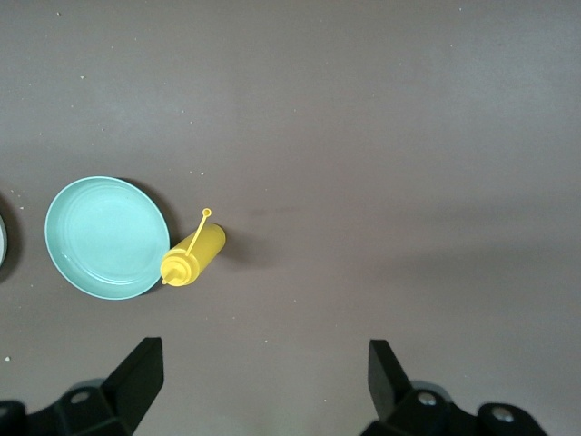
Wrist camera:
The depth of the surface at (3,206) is 22.2 inches.
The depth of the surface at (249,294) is 22.6 inches.
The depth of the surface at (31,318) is 23.9 inches.
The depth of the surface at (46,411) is 4.1 inches.
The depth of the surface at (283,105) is 20.0 inches.
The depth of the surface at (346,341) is 23.0 inches.
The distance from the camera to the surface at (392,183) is 20.6 inches.
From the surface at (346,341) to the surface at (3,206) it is 23.8 inches.
